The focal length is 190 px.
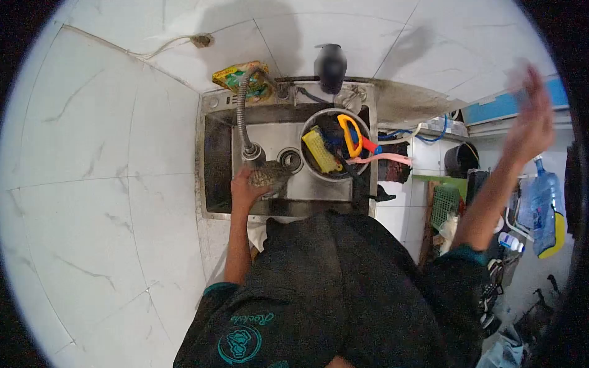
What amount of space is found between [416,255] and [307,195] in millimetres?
1107

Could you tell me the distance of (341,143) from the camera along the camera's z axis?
0.529m

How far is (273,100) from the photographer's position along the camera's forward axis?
1.839 feet

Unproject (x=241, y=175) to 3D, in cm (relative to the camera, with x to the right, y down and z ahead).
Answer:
(-14.1, -2.4, 50.0)

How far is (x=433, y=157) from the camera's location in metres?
1.188

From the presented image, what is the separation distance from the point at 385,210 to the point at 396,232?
0.203 meters

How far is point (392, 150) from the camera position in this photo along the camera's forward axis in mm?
1211

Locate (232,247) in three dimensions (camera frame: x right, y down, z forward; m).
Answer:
(-0.150, 0.153, 0.430)

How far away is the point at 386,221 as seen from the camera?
1324mm

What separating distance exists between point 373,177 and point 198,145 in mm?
596

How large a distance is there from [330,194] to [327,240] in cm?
42.4

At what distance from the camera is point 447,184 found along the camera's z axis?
3.112 feet

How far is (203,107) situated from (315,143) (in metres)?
0.422

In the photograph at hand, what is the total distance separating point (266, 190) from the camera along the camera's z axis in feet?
1.750

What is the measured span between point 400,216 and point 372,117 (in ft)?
3.434

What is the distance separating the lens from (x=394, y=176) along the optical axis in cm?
125.9

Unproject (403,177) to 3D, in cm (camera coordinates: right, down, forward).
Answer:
(79.4, -5.6, 123.5)

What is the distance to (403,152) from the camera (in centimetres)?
121.3

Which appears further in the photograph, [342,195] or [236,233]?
[342,195]
